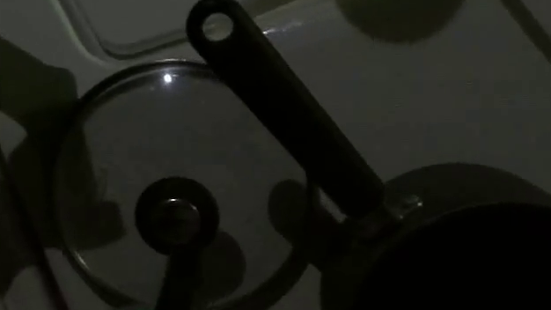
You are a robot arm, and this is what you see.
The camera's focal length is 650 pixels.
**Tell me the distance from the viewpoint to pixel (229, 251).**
46.6 centimeters.

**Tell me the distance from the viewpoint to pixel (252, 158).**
45.3 centimeters.

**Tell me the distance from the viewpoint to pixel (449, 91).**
45.3 centimeters.

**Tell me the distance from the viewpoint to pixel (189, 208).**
40.2 centimeters.

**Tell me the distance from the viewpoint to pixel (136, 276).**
47.0 centimeters.

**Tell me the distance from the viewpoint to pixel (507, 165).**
46.3 centimeters.

